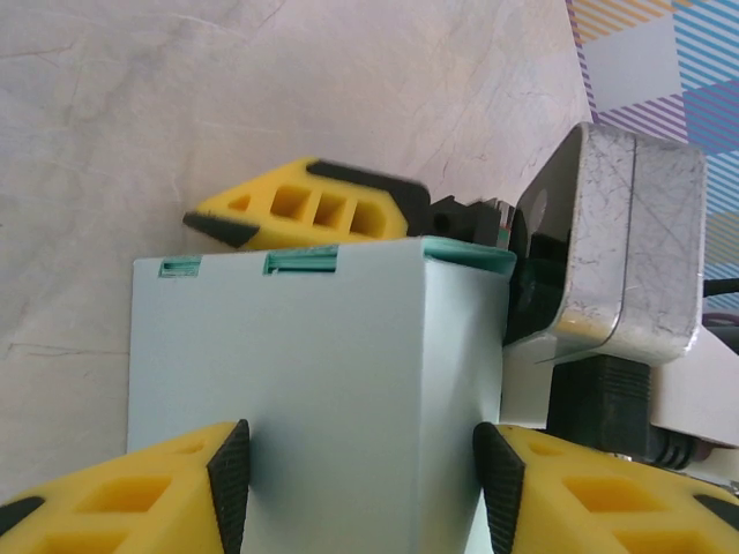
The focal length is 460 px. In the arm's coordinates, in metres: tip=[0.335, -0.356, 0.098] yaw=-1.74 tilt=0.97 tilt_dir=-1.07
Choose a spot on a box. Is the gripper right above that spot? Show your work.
Box: pixel (323, 381)
Where the gripper would land: (366, 450)
Offset right in the picture ≈ -0.015 m
Offset up in the picture ≈ 0.016 m
Picture right, in the arm's axes = (cos(yaw), sin(yaw)) = (cos(-1.74), sin(-1.74)) = (-0.168, -0.986)
Picture up, in the arm's axes = (-sin(yaw), cos(yaw)) = (0.986, -0.168)
Move = offset right × picture right + offset up × picture up = -0.015 × (-0.168, -0.986) + 0.016 × (0.986, -0.168) = (0.018, 0.012) m
Target = tip + move = (0.335, -0.356) + (0.018, 0.012) = (0.353, -0.344) m
Length of the move = √(0.018² + 0.012²) = 0.022 m
Lined up (within 0.02 m)? 0.022 ≥ 0.02, so no
